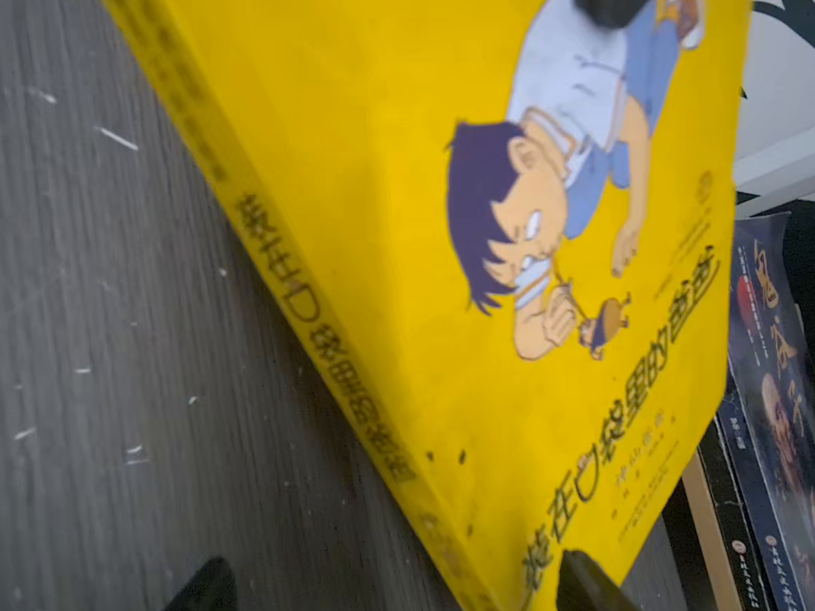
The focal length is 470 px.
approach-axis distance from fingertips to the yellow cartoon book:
2.8cm
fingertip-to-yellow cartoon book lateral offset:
right by 1.3cm
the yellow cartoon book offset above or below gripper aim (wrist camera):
up by 7.1cm
